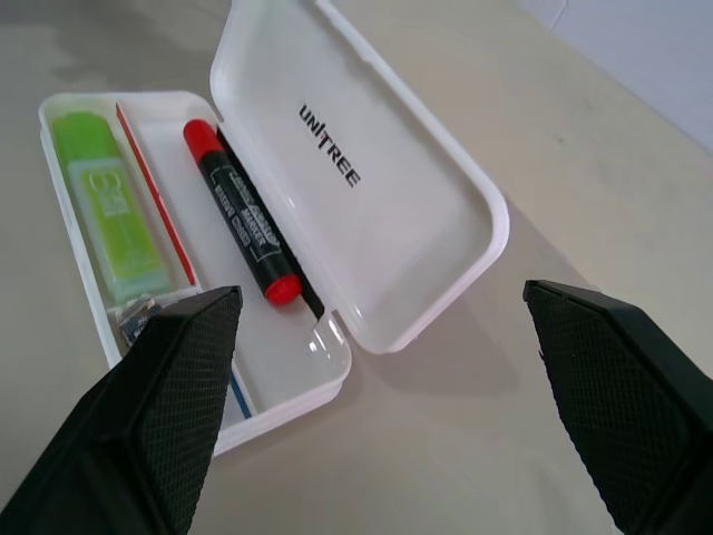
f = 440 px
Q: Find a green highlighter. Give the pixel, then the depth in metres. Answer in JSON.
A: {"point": [103, 200], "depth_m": 0.190}
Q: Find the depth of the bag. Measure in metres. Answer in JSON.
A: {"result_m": null}
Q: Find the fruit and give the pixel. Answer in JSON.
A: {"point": null}
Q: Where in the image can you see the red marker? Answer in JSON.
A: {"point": [243, 213]}
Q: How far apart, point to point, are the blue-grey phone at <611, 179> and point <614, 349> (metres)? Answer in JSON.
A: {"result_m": null}
